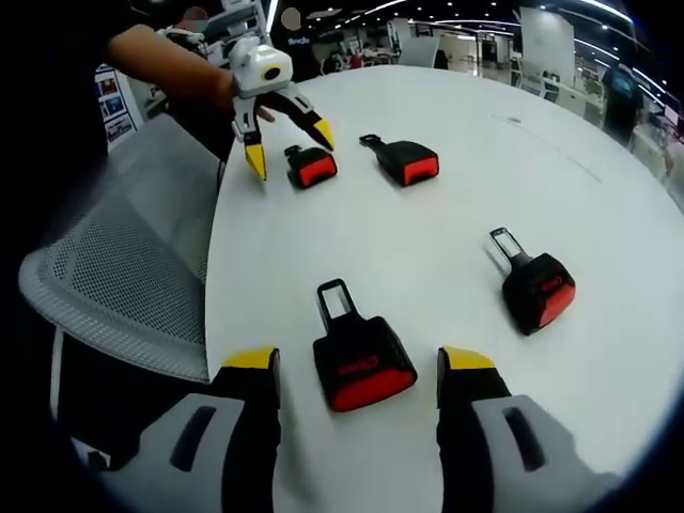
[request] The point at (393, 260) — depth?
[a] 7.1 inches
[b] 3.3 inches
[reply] a
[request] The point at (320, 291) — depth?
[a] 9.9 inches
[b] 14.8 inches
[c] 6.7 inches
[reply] c
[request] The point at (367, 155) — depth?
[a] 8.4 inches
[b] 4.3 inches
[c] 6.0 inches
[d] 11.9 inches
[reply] d
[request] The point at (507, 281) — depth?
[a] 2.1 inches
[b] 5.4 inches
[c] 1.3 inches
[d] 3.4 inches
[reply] b
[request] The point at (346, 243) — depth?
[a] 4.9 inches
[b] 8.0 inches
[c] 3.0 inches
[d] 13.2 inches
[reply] b
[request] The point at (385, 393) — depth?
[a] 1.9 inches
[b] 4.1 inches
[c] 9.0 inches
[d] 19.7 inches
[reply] b
